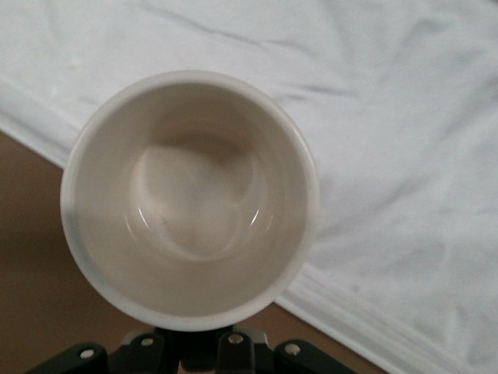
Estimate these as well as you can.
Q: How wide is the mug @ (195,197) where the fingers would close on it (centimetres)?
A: 9 centimetres
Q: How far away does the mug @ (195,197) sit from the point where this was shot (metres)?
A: 0.19 metres
